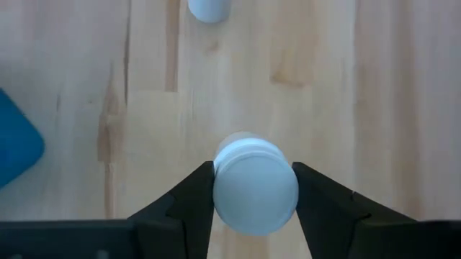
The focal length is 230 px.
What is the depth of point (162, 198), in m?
0.07
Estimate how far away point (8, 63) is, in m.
0.19
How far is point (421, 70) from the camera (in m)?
0.25
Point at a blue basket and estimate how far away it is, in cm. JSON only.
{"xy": [21, 140], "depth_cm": 16.8}
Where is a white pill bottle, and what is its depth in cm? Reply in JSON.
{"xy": [255, 189], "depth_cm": 9.3}
